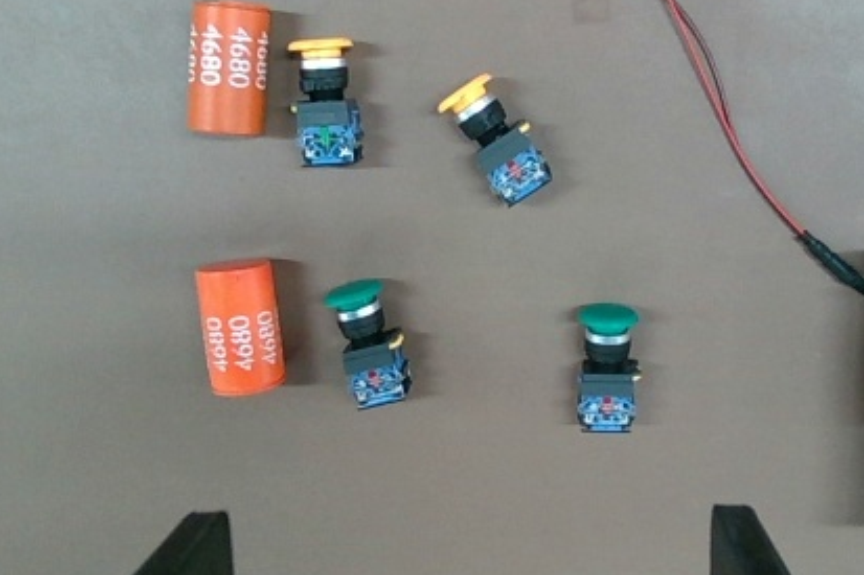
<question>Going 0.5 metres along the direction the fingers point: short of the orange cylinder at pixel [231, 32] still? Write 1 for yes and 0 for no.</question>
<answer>0</answer>
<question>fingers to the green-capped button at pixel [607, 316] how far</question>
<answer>35.2 centimetres</answer>
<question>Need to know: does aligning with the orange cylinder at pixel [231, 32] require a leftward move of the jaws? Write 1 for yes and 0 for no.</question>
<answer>1</answer>
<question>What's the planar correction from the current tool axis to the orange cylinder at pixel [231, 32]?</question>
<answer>left 16.8 centimetres; up 14.6 centimetres</answer>
